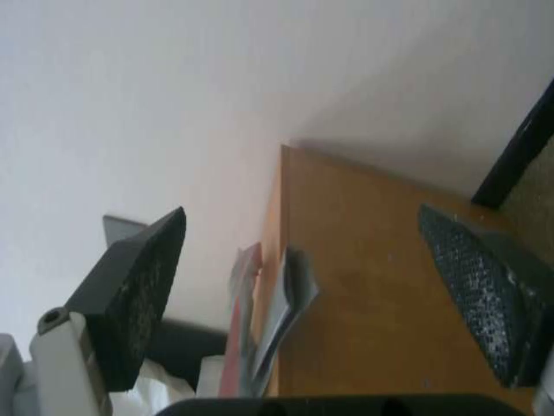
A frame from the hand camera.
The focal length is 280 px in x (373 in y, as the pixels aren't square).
3D dist the spot at pixel <257, 170> to the spot at pixel <260, 213> = 78 millimeters
3D dist the spot at pixel <81, 107> to the spot at pixel <371, 45> = 470 millimeters
3D dist the spot at pixel <251, 203> to the spot at pixel <292, 287> = 313 millimeters
the spot at pixel <371, 45> camera depth = 408 millimeters
sensor-to-spot at pixel <260, 213> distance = 563 millimeters
